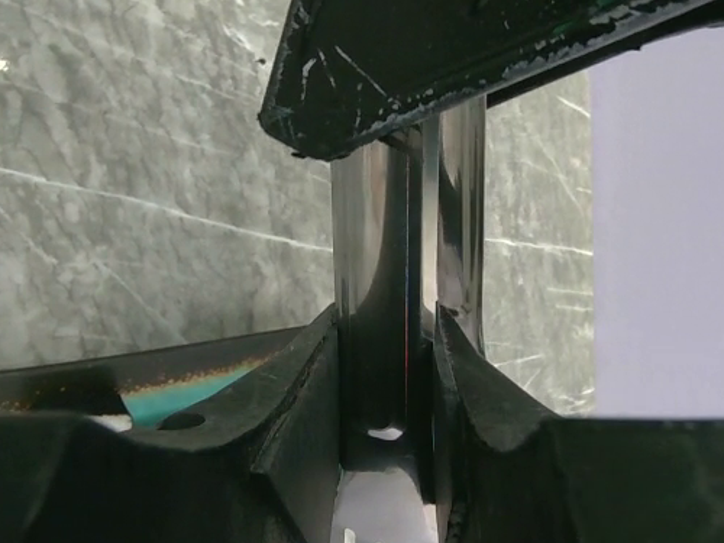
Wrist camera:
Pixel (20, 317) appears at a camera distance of 29 centimetres.
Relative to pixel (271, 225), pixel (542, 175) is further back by 17 centimetres.
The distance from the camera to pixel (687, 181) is 53 centimetres.
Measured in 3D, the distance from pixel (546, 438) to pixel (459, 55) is 6 centimetres.
